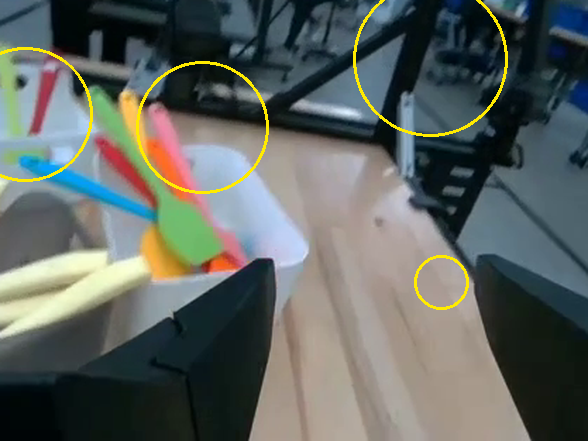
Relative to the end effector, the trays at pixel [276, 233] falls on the left.
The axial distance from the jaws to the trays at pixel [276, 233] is 26.7 cm.
